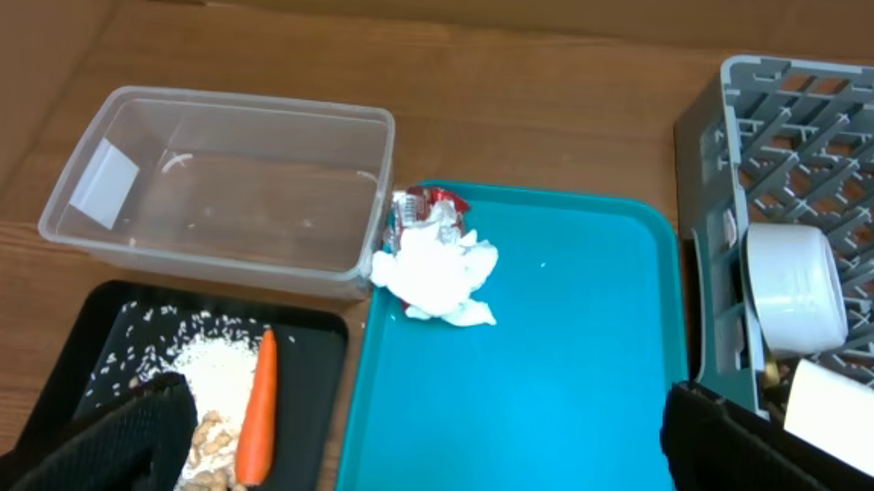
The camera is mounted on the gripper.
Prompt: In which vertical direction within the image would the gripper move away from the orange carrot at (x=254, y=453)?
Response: up

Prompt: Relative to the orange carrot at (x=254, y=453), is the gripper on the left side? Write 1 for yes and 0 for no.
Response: 0

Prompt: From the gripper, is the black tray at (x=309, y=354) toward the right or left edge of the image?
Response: left

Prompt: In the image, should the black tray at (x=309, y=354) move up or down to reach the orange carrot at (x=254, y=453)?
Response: down

